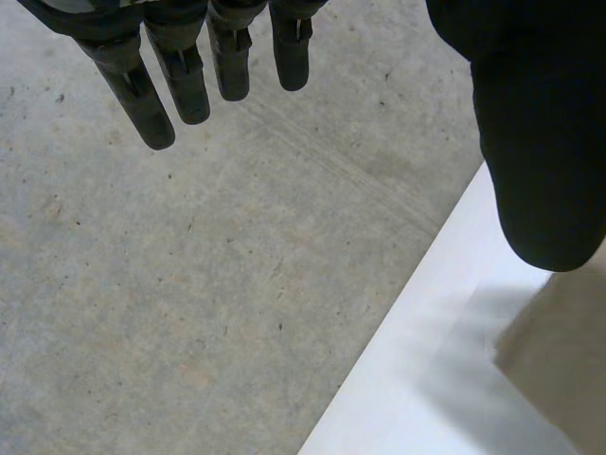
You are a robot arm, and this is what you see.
Operator: Which of point (358, 272) or point (490, 238) is the shorter distance from the camera? Answer in a sentence.
Robot: For point (358, 272) versus point (490, 238), closer to the camera is point (490, 238).
Operator: Could you estimate how far point (275, 305) is from the camera (centimeters)? Round it. Answer in a sentence.
Robot: From where the picture was taken, point (275, 305) is about 45 centimetres away.
Operator: how far is it point (90, 290) to point (243, 132)
[centimeters] Round it. Answer in a sentence.
Robot: From point (90, 290) to point (243, 132) it is 27 centimetres.
Operator: depth of point (90, 290)
[centimeters] Round it. Answer in a sentence.
Robot: The camera sees point (90, 290) at a depth of 44 centimetres.
Operator: what is distance of point (243, 132) to the camera
[centimeters] Round it. Answer in a sentence.
Robot: From the viewpoint of this photo, point (243, 132) is 47 centimetres away.
Operator: Can you tell how far point (168, 170) is from the camera (centimeters)? Round it. Answer in a sentence.
Robot: The depth of point (168, 170) is 46 centimetres.
Operator: Find the distance between point (8, 220) and the camera. [centimeters] Round it. Answer in a sentence.
Robot: The distance from the camera to point (8, 220) is 45 centimetres.
